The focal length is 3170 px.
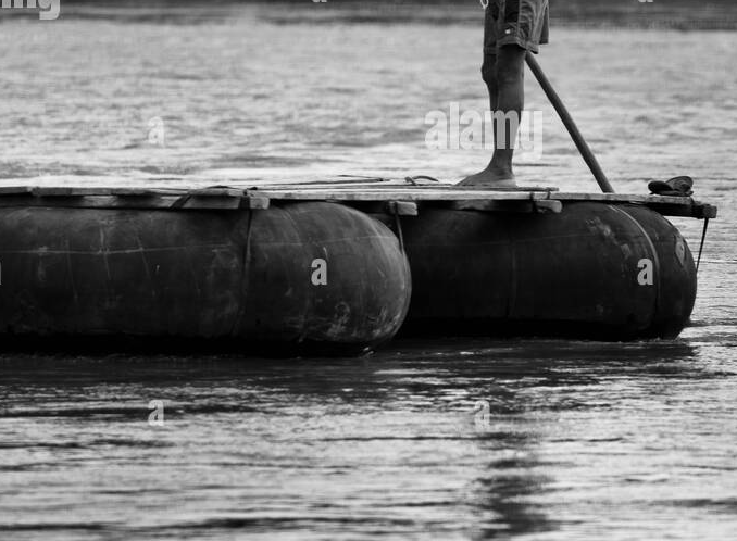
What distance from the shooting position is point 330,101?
29.5m

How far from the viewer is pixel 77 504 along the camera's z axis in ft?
30.4

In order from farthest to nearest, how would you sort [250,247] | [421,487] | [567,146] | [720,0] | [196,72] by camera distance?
[720,0] → [196,72] → [567,146] → [250,247] → [421,487]

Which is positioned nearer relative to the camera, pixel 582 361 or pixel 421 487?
pixel 421 487

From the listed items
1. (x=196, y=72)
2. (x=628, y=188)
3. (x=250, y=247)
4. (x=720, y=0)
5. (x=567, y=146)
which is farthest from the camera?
(x=720, y=0)

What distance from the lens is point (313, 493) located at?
943 centimetres

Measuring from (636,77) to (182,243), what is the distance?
22.1 m

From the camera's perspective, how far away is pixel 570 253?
487 inches

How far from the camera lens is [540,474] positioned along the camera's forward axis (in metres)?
9.78

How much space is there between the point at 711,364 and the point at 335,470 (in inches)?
114

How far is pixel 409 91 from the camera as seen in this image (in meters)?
30.9

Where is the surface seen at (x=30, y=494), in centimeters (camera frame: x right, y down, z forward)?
(-100, 66, 942)

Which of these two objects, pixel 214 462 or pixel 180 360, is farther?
pixel 180 360

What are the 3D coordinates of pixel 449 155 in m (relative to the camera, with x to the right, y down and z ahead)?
(0.60, -0.85, 23.34)

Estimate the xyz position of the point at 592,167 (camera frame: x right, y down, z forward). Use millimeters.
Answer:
(954, -436, 13444)

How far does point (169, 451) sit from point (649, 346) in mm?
3151

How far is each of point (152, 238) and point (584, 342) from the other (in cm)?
200

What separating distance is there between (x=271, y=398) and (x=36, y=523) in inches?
92.4

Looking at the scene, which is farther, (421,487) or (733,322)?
(733,322)

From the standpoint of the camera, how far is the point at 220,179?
1955cm

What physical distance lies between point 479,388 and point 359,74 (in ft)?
73.4

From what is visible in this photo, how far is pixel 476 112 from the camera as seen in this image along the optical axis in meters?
28.4

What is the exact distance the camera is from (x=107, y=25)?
45085 mm
